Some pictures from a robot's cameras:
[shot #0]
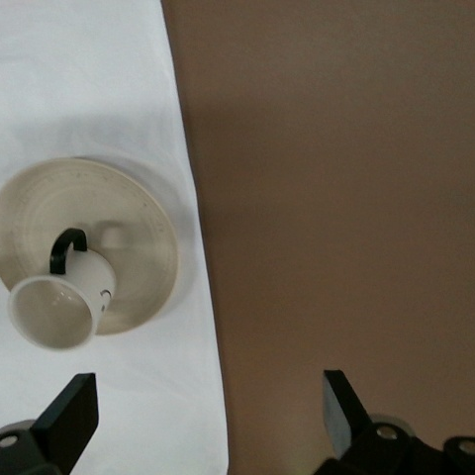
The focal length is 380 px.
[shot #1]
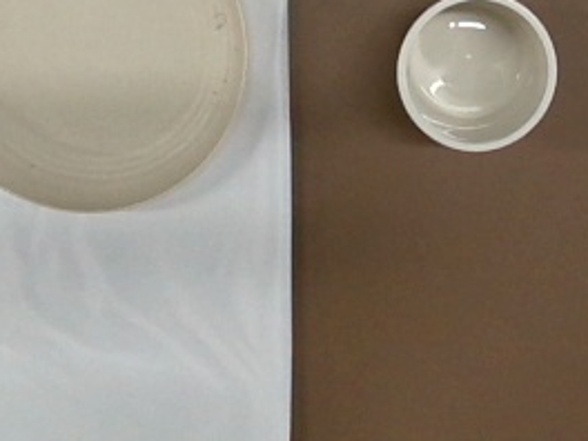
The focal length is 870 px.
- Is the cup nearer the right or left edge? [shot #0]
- Left
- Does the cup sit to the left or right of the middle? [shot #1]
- Right
